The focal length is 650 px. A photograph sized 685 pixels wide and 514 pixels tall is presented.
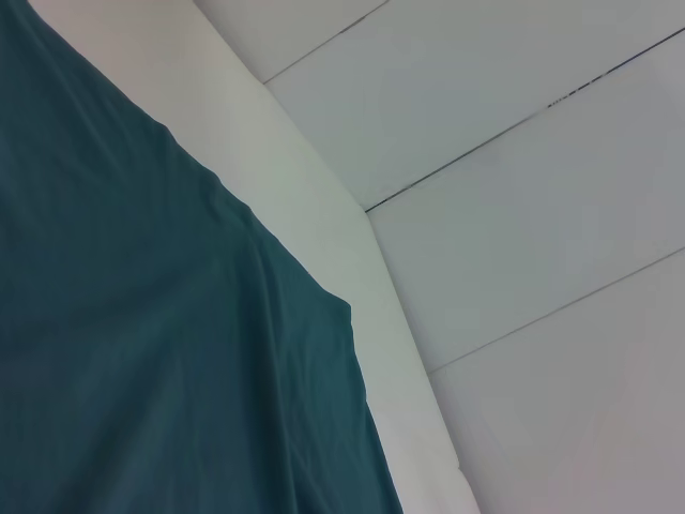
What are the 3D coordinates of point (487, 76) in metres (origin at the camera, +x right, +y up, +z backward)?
(0.274, 0.335, -1.185)

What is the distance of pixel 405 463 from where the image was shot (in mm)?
759

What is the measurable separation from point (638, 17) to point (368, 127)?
1.681ft

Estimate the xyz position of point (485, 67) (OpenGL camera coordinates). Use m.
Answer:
(0.267, 0.346, -1.170)

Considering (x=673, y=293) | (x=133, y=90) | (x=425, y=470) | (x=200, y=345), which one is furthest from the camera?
(x=673, y=293)

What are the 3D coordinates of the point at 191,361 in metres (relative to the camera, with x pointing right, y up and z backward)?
(-0.097, -0.067, -0.437)

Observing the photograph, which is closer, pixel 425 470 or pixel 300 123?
pixel 425 470

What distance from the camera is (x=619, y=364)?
3.280 feet

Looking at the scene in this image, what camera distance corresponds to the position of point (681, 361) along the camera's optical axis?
0.960 metres

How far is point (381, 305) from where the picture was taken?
1070 millimetres

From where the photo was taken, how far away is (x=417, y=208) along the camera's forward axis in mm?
1311

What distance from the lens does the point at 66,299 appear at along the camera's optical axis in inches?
13.93

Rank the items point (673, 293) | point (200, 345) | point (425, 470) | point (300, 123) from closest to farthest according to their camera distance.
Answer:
point (200, 345), point (425, 470), point (673, 293), point (300, 123)

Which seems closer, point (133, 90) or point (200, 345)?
point (200, 345)

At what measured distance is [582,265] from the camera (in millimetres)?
1100

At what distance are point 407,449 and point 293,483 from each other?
366 millimetres

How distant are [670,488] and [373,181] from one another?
0.730 metres

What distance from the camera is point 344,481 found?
1.831ft

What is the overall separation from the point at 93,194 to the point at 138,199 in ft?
0.180

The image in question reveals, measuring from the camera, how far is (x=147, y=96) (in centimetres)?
60.6

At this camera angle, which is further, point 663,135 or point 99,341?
point 663,135

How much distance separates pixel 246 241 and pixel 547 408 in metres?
0.623

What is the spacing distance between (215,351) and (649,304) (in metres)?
0.792
